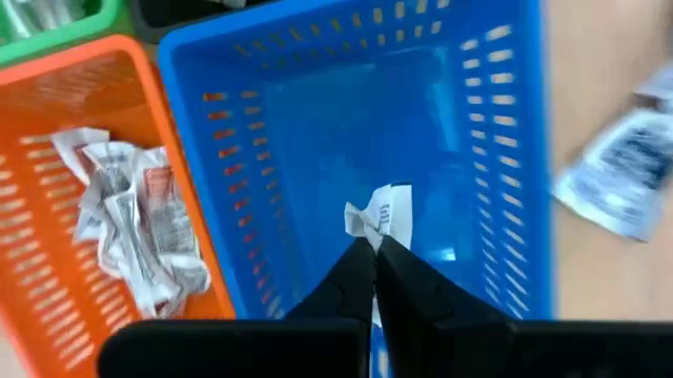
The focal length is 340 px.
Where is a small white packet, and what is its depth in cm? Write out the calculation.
Location: (611, 187)
Edge pixels: (597, 222), (653, 112)
Size in pixels = √((653 - 597)² + (222 - 112)²) = 123 px
True size ≈ 5.1 cm
Depth = focal length · true size / size in pixels = 340 · 5.1 / 123 = 14.1 cm
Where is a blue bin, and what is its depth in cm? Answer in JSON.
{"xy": [342, 96], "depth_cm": 15.5}
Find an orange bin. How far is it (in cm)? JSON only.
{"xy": [85, 87], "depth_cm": 13.4}
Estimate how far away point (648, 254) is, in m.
0.158
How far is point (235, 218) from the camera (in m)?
0.131
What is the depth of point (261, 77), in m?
0.150
